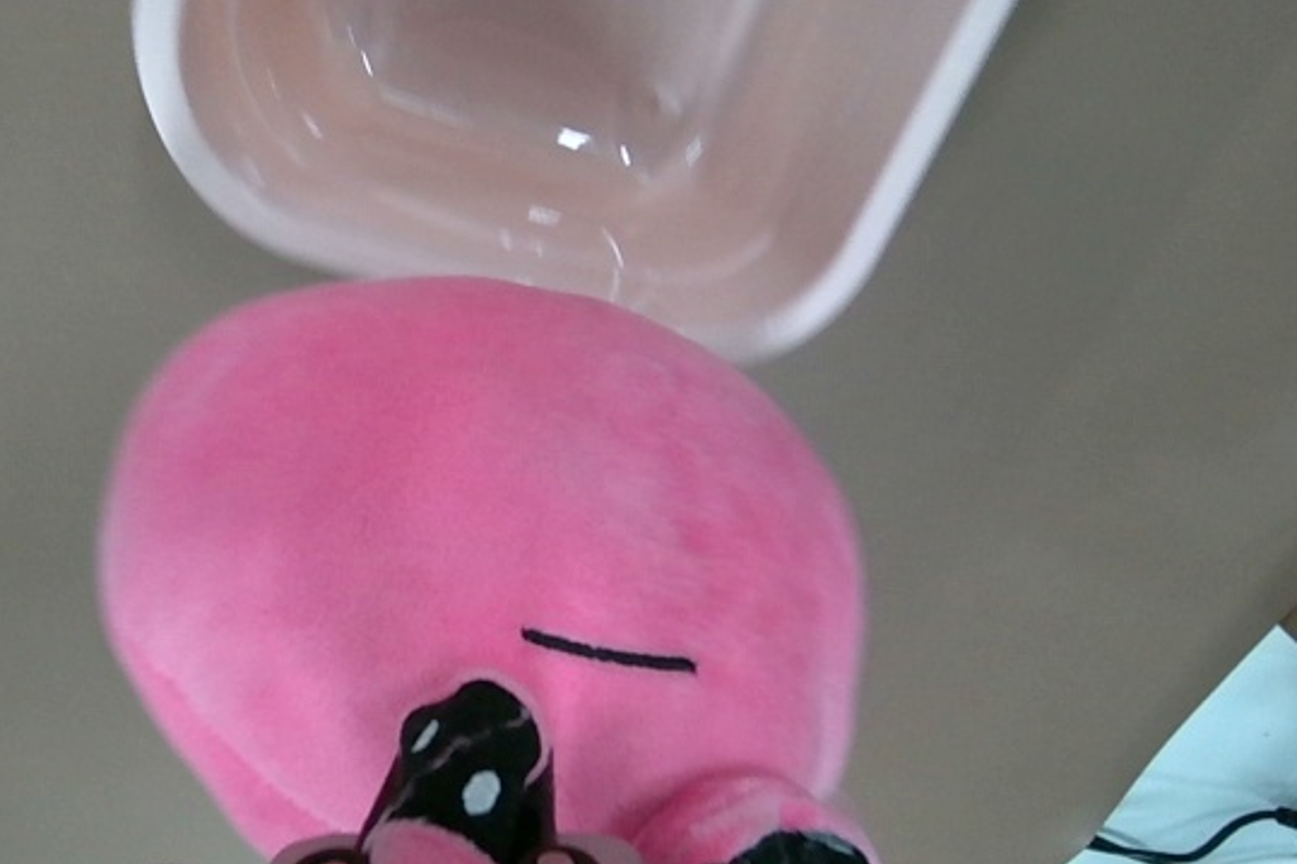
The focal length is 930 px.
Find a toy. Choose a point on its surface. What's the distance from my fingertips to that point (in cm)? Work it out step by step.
Where the fingertips would meet: at (471, 792), depth ≈ 16.4 cm
Toy: at (475, 521), depth ≈ 18.6 cm
Forward = object depth - fingertip depth = 18.6 - 16.4 = 2.2 cm
Right of the fingertips ≈ -0.1 cm
Down from the fingertips ≈ -4.6 cm
Total distance = √(forward² + right² + down²) = √(2.2² + (-0.1)² + (-4.6)²) = 5.1 cm
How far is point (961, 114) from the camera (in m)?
0.408
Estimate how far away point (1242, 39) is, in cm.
39.8
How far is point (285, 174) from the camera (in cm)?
37.6
